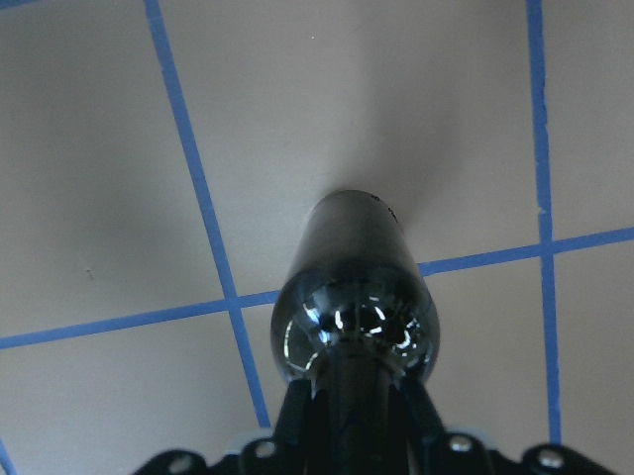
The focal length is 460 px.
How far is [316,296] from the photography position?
0.575 ft

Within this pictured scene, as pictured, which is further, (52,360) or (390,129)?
(52,360)

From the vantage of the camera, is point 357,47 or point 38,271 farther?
point 38,271

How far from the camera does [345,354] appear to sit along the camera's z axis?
153mm

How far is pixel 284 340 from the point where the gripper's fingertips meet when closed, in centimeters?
3.6

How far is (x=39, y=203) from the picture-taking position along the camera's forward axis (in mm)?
337

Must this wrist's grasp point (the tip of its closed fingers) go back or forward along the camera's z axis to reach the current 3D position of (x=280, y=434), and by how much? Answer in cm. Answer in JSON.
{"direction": "back", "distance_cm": 4.2}

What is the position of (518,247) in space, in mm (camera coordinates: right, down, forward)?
(145, 10, 339)

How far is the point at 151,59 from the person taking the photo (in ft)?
1.00

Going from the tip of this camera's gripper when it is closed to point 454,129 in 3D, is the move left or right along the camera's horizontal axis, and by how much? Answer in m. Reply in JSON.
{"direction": "right", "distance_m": 0.079}

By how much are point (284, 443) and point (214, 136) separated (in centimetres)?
24.8

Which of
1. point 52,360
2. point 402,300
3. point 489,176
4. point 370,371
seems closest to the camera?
point 370,371

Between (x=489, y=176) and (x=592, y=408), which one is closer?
(x=489, y=176)

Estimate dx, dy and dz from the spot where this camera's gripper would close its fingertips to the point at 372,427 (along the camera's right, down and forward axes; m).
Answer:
(0.002, -0.010, -0.040)

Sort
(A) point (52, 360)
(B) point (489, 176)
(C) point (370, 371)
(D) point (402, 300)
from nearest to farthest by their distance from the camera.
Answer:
(C) point (370, 371)
(D) point (402, 300)
(B) point (489, 176)
(A) point (52, 360)

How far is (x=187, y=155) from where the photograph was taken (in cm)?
32.4

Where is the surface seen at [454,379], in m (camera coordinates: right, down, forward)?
(0.107, 0.119, 0.374)

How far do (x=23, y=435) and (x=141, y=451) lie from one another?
105mm

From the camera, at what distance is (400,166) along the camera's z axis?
0.32m

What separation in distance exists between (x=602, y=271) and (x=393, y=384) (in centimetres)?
27.5

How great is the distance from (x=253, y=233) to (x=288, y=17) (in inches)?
5.88

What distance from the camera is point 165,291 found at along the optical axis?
35.6 centimetres

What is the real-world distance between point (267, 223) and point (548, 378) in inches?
10.21

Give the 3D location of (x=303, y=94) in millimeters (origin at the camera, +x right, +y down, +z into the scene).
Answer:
(-13, -95, 310)

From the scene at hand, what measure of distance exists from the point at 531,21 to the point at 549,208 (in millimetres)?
127

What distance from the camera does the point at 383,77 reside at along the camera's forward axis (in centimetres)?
30.6

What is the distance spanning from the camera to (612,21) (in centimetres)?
29.2
